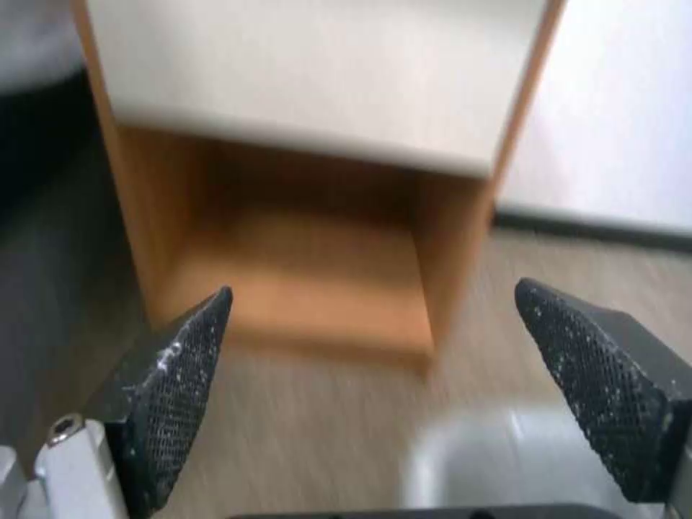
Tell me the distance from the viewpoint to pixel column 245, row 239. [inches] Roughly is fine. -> 22 in
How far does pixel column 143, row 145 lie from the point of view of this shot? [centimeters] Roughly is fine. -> 39 cm
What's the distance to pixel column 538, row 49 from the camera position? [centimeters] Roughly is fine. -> 30 cm
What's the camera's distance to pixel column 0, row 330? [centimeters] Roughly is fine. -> 38 cm
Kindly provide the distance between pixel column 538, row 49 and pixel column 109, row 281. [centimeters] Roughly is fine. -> 59 cm
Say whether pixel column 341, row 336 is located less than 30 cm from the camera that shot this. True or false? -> false
